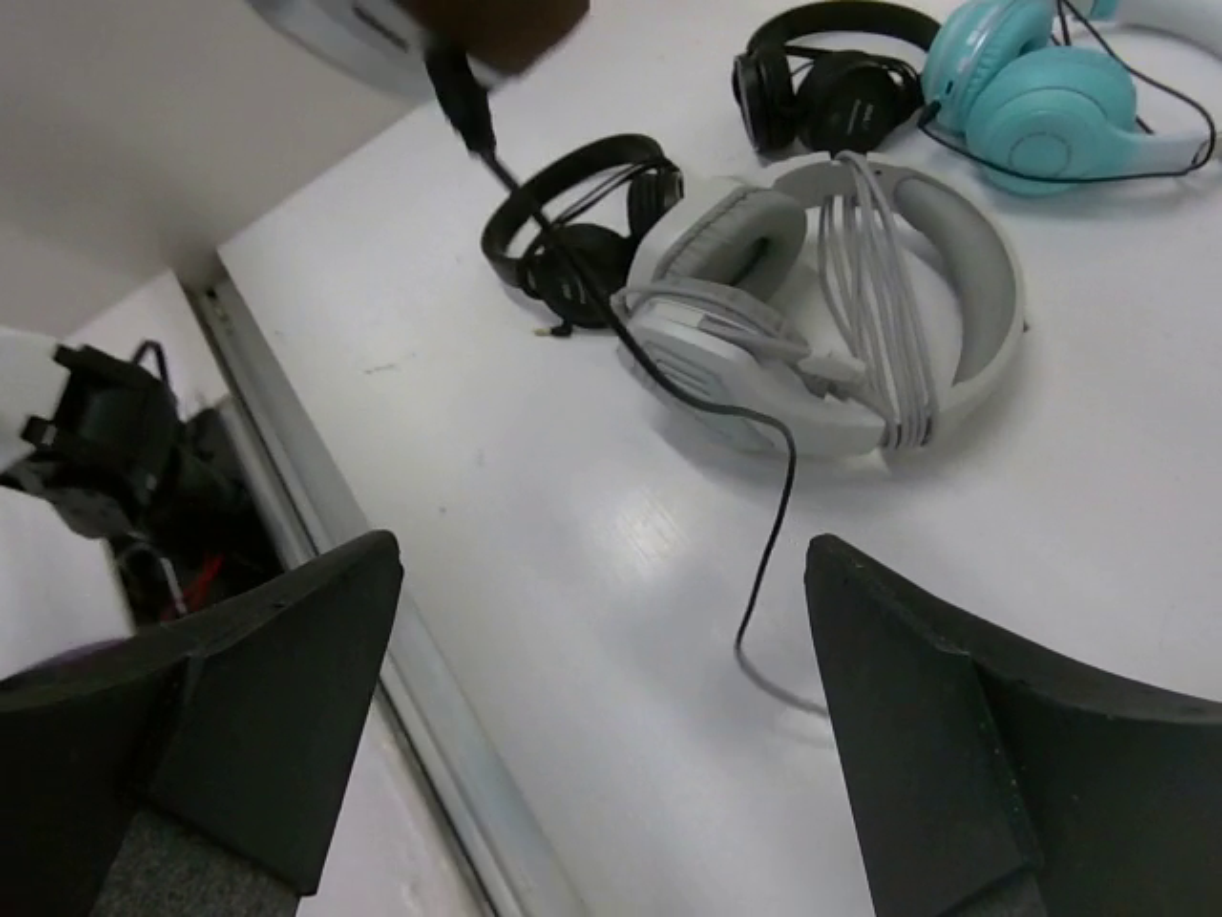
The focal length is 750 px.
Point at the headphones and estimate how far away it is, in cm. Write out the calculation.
Location: (854, 96)
Opposite edges: (734, 77), (917, 77)
Span in pixels = 917 − 734 = 183 px
True span ≈ 12.4 cm
Depth = focal length × true span / span in pixels = 750 × 12.4 / 183 = 50.8 cm
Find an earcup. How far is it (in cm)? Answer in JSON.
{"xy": [1054, 115], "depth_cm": 42.0}
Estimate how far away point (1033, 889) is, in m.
0.069
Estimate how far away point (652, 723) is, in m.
0.380
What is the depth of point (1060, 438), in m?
0.396
